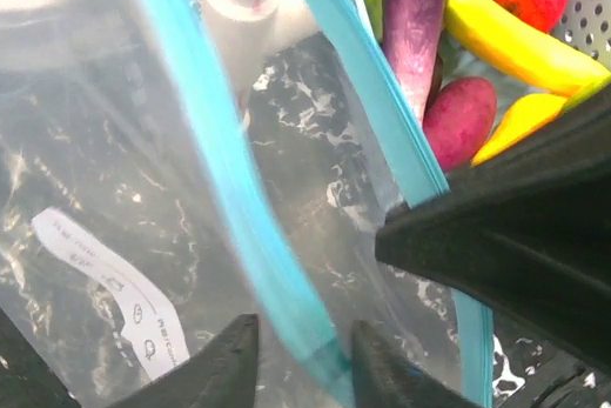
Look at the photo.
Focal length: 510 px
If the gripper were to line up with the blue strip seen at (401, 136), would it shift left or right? It's right for the blue strip seen at (401, 136).
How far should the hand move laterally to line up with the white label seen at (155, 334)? Should be 4.1 inches to the left.
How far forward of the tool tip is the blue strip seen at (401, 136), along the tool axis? 1.4 inches forward.
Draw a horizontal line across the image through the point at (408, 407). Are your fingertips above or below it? In the image, the fingertips are above the point at (408, 407).
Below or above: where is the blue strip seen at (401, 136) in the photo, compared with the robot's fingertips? The blue strip seen at (401, 136) appears above the robot's fingertips in the photo.
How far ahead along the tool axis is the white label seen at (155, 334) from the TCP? Around 4.2 inches forward.
